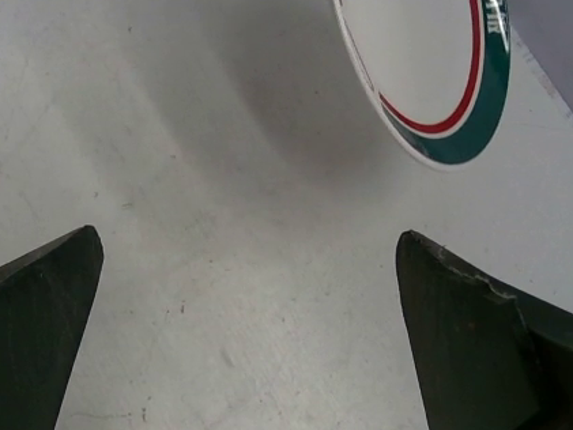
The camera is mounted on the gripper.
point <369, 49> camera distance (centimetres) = 28.6
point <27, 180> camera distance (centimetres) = 28.1
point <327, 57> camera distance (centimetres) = 43.5
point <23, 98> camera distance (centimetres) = 29.5
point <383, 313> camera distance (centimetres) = 37.2
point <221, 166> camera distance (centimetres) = 34.6
